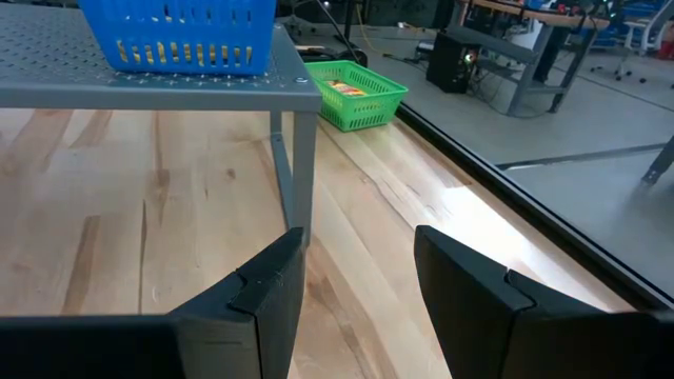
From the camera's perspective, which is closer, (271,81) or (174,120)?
(271,81)

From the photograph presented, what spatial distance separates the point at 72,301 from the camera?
0.732ft

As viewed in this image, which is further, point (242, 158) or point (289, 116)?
point (289, 116)

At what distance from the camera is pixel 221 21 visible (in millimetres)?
196

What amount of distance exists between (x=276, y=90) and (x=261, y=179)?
0.167 meters

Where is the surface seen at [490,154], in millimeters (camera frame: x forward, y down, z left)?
(2413, -230, -1093)

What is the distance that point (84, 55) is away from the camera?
0.734 ft

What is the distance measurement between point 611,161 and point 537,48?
106.8 centimetres

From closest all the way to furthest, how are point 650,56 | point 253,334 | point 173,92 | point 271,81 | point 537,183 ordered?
point 253,334 < point 173,92 < point 271,81 < point 537,183 < point 650,56

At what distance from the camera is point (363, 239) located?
1.009ft

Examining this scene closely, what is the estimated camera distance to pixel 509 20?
3142mm

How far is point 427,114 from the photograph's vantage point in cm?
290.8

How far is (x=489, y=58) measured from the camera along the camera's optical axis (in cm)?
333.6

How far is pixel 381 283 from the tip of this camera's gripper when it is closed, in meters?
0.170

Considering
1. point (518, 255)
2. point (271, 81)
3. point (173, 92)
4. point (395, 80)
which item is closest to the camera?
point (173, 92)

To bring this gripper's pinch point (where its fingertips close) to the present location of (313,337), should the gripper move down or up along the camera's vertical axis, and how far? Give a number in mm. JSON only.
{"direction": "down", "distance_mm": 80}

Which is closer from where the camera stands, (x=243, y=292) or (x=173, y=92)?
(x=243, y=292)

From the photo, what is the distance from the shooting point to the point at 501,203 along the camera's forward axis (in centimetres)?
38.1

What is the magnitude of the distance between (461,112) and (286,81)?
309.2cm

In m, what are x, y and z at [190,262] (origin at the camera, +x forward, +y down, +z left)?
(0.260, 0.058, 0.110)

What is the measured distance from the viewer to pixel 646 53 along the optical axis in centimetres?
459.7

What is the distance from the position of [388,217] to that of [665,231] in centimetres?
235.3

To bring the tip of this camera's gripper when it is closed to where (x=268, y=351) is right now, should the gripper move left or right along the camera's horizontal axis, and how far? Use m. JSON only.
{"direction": "left", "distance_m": 0.023}

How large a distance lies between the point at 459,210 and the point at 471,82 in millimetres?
3478

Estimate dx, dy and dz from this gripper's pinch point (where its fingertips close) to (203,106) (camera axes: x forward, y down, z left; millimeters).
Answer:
(91, -65, 87)

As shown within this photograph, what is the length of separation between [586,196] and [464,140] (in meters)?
0.844

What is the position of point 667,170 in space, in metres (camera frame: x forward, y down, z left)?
(2.407, -0.118, -2.350)
